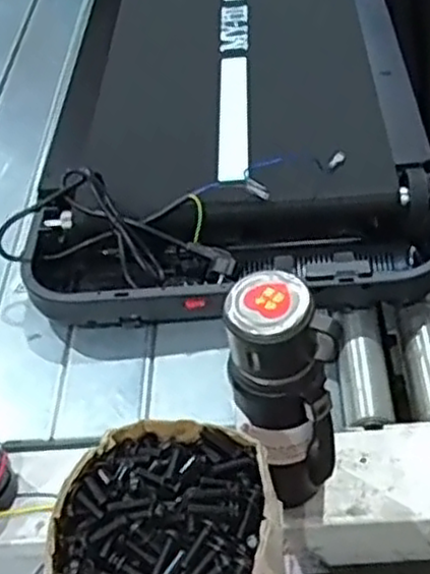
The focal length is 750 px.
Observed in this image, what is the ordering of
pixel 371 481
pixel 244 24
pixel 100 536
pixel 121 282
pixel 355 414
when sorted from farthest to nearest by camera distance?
pixel 244 24, pixel 121 282, pixel 355 414, pixel 371 481, pixel 100 536

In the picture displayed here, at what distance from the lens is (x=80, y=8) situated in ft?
4.52

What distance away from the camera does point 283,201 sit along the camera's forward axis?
86.3 cm

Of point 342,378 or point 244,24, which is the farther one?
point 244,24

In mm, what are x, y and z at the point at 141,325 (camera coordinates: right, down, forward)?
(-80, 43, 832)

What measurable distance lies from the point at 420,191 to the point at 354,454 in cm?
31.2

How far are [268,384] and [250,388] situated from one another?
1.7 cm

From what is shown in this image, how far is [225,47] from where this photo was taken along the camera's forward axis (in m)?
1.12

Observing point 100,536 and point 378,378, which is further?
point 378,378

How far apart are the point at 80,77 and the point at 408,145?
48.5 cm

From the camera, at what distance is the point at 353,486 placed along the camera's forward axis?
67.8 centimetres

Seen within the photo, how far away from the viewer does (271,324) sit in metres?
0.51

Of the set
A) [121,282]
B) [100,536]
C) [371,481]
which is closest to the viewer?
[100,536]

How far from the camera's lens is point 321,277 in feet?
2.55

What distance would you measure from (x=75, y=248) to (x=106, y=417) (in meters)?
0.20

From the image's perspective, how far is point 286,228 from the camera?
2.890 ft

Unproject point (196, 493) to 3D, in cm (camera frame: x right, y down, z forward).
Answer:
(-1.2, 13.3, 48.0)

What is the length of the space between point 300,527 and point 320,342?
211mm

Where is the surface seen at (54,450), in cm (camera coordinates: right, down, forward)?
(-15.9, 16.2, 74.6)

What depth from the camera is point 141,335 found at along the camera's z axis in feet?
2.72

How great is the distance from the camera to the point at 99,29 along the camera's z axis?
3.923 ft

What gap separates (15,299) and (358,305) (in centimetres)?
40.1

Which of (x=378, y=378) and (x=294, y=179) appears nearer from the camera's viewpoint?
(x=378, y=378)
